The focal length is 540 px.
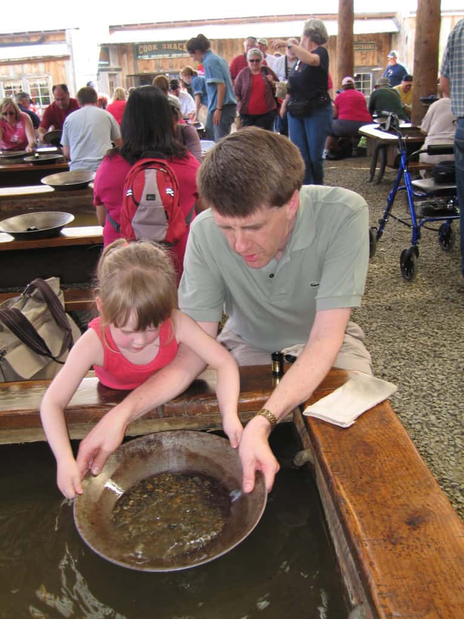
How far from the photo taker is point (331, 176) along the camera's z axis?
790 centimetres

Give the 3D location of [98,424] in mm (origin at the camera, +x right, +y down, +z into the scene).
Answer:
(-369, 317, 1501)

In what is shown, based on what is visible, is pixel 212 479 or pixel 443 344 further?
pixel 443 344

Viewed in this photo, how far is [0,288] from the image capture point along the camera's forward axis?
415 centimetres

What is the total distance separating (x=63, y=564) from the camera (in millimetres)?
1389

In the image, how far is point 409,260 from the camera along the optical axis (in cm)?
395

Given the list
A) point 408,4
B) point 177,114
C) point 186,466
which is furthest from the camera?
point 408,4

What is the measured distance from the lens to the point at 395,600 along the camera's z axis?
0.91 m

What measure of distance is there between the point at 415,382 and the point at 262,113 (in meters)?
5.60

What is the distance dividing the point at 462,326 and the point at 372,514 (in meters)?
2.52

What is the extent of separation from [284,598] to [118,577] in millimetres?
415

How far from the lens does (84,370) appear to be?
162cm

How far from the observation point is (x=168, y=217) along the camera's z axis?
2.82 metres

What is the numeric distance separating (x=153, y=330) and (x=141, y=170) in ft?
4.72

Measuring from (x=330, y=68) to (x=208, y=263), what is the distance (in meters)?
16.0

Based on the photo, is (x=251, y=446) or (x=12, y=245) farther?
(x=12, y=245)

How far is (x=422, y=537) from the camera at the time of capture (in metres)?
1.03

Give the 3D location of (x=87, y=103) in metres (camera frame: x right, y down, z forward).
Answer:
(-1.50, -2.14, 5.63)

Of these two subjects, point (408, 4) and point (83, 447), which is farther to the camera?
point (408, 4)

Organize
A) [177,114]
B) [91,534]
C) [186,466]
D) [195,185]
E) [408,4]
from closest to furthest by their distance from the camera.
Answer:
1. [91,534]
2. [186,466]
3. [195,185]
4. [177,114]
5. [408,4]

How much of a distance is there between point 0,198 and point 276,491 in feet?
13.3

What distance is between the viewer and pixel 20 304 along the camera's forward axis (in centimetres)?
236

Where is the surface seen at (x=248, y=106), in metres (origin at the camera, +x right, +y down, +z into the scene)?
(0.22, -2.77, 7.40)
